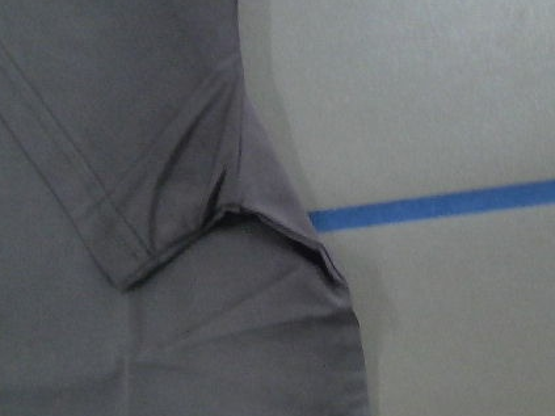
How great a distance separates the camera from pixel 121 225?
0.285m

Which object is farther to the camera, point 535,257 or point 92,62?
point 92,62

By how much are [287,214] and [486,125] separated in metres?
0.092

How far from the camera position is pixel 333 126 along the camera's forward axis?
0.887 ft

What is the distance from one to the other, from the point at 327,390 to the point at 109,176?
0.141 metres

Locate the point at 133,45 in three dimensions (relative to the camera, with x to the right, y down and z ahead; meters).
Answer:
(-0.068, -0.077, 0.297)

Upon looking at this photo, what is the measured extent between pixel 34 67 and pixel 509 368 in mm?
260

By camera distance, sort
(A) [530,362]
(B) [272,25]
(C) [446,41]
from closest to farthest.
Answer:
(A) [530,362], (C) [446,41], (B) [272,25]

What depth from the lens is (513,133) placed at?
251 mm

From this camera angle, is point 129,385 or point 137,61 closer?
point 129,385

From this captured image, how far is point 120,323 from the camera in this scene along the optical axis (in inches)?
10.97

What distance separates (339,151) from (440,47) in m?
0.062

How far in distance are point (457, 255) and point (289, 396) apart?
9.4 centimetres

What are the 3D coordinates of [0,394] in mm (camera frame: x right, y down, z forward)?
(-131, 88, 288)

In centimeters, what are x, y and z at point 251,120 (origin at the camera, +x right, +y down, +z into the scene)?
(-1.2, -3.9, 27.6)

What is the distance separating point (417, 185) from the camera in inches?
10.16

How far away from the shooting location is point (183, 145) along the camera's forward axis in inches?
11.14

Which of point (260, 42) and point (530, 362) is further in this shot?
point (260, 42)

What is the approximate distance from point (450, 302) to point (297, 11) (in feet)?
0.482

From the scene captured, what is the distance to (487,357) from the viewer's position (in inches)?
9.53

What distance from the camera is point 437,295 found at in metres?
0.250

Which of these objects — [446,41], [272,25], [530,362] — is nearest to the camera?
[530,362]

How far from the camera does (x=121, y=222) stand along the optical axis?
0.935 feet
